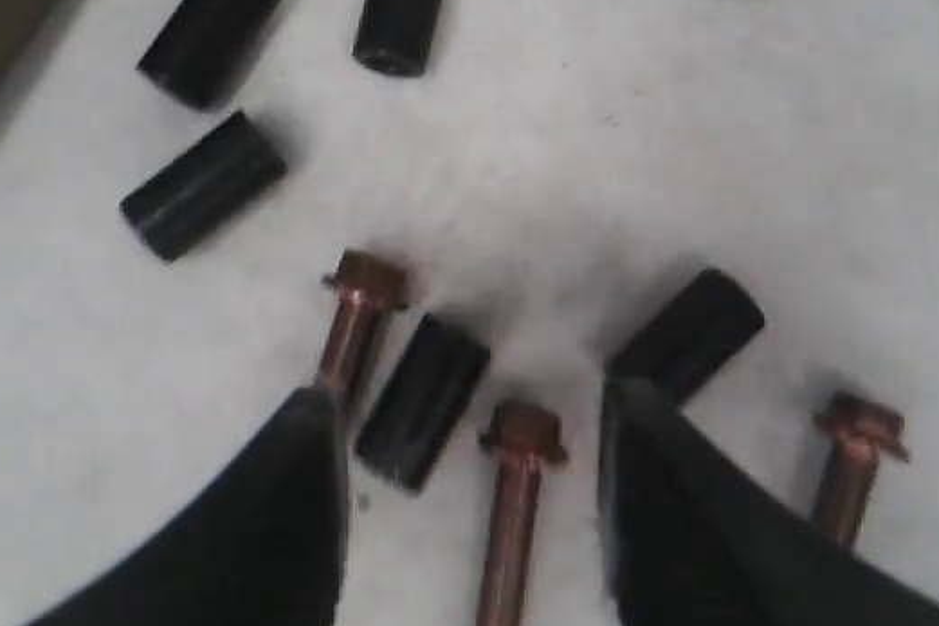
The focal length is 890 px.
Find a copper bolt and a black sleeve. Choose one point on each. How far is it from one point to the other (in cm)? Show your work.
Copper bolt: pixel (514, 531), depth ≈ 19.0 cm
Black sleeve: pixel (422, 401), depth ≈ 18.7 cm
Difference in the image plane ≈ 3.4 cm
Depth difference = 19.0 - 18.7 = 0.3 cm
Distance = √(difference in the image plane² + depth difference²) = √(3.4² + 0.3²) = 3.4 cm
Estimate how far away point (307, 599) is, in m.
0.096
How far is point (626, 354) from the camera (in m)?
0.196
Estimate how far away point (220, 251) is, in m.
0.203
